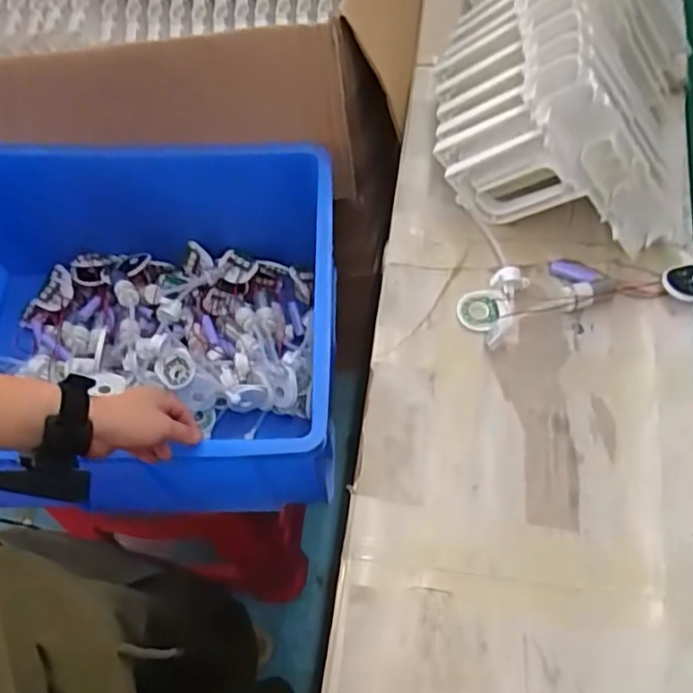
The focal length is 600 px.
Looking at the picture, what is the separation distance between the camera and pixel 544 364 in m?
0.646

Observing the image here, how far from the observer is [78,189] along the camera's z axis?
32.99 inches

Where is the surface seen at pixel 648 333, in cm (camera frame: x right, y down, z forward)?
(32.3, -0.9, 63.9)

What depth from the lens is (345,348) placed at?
123.0 cm

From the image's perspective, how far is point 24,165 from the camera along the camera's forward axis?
81.0cm

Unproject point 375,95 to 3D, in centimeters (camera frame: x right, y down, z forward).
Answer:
(3.9, -29.5, 80.4)

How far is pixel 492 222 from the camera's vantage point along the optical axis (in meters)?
0.732

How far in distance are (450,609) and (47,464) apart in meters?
0.364

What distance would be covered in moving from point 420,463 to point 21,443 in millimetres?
346

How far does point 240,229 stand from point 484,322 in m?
0.390

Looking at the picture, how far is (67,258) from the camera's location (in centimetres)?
92.8

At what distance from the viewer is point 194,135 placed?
785 millimetres

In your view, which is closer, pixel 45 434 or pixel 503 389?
pixel 45 434

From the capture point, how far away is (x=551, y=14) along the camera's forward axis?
2.216 feet

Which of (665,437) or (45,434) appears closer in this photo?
(45,434)

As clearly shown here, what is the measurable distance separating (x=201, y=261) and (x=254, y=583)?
616mm

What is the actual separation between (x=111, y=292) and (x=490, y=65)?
0.561m

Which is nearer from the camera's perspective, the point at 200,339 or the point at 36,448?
the point at 36,448

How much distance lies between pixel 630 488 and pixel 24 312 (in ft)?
2.790

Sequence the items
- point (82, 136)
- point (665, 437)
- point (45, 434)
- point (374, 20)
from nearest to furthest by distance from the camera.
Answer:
1. point (45, 434)
2. point (665, 437)
3. point (82, 136)
4. point (374, 20)

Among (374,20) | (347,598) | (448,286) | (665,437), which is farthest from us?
(374,20)

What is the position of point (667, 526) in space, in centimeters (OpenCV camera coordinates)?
(31.0, 17.4, 54.4)

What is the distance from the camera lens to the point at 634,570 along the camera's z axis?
0.526 m
